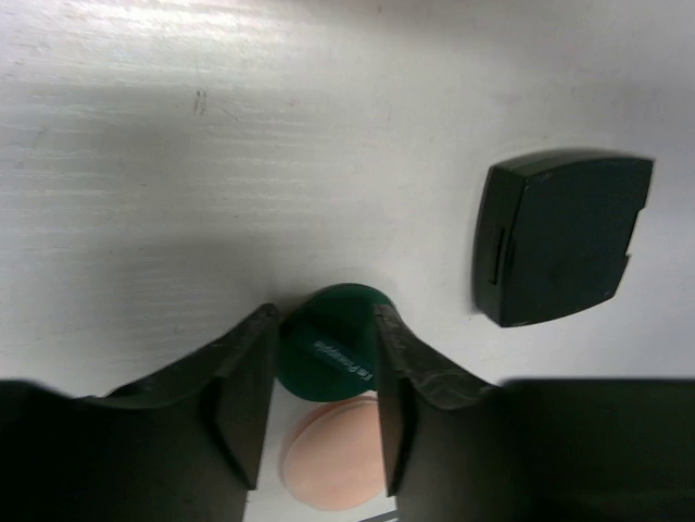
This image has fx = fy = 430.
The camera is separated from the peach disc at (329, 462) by 0.183 m.
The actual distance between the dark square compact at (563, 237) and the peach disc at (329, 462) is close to 0.132 m.
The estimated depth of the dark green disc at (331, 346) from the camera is 0.157 m.
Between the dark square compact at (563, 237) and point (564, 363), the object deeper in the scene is point (564, 363).
